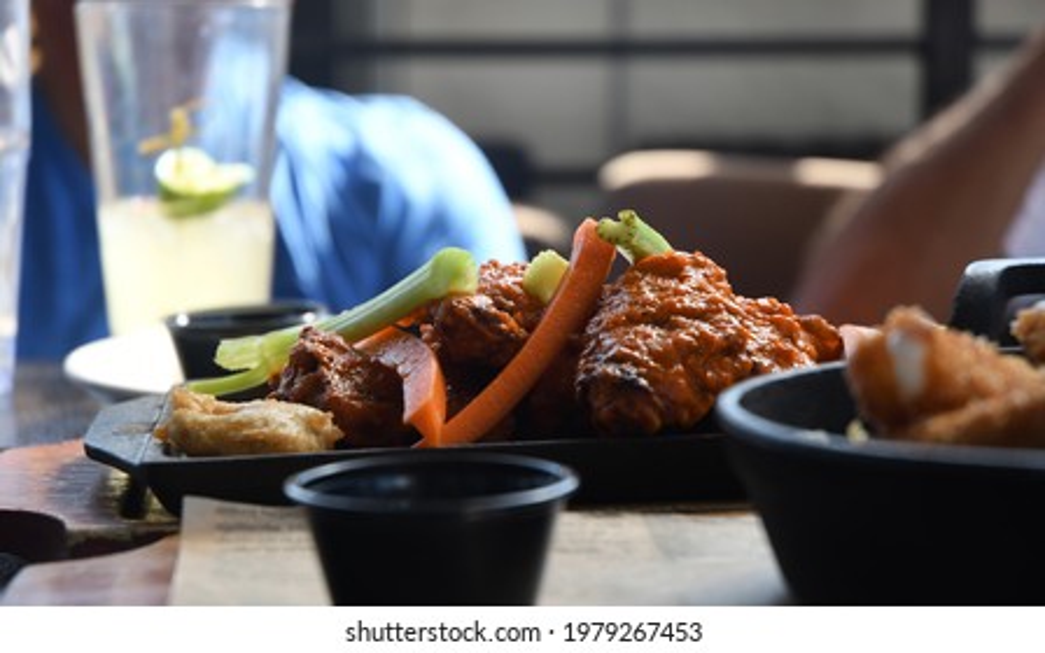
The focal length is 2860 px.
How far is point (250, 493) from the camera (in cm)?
89.7
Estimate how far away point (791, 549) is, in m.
0.76
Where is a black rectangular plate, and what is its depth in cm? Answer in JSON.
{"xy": [267, 472], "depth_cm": 89.3}
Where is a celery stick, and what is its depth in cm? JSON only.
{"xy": [344, 323], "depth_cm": 98.5}
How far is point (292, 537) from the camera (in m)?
0.84
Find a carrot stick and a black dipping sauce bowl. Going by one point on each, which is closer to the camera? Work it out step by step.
Carrot stick: pixel (537, 341), depth ≈ 93.5 cm
Black dipping sauce bowl: pixel (432, 525), depth ≈ 73.3 cm
Comparison: 73.3 < 93.5
Answer: black dipping sauce bowl
